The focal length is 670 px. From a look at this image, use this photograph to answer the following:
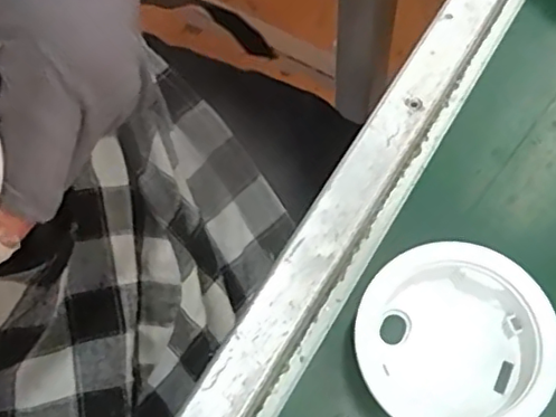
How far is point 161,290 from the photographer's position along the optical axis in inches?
15.58

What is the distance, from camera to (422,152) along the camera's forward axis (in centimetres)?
29.6

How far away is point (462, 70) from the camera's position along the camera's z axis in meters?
0.313

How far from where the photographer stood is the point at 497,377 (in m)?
0.244

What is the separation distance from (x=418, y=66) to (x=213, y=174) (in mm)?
171

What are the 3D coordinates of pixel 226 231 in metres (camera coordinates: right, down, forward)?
(-0.032, 0.016, 0.430)

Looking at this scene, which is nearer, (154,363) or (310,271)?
(310,271)

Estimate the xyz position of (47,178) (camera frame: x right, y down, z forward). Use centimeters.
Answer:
(-7.4, -0.9, 22.6)

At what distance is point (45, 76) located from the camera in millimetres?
218

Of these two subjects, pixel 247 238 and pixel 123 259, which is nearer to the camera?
pixel 123 259

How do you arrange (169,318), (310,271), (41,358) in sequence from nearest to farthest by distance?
(310,271) → (41,358) → (169,318)

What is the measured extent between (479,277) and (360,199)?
0.059m

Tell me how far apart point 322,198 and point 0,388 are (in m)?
0.190

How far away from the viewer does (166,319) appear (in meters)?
0.397

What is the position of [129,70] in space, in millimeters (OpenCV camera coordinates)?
(-51, -47, 240)

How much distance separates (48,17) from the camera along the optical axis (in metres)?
0.218

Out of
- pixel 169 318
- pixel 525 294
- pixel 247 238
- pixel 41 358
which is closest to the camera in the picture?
pixel 525 294

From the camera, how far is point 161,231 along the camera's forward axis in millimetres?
396

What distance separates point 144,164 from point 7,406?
149mm

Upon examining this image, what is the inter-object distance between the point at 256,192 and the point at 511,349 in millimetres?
231

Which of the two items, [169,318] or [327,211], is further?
[169,318]

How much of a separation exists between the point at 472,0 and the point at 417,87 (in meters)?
0.059

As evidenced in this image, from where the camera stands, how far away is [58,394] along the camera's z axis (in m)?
0.337
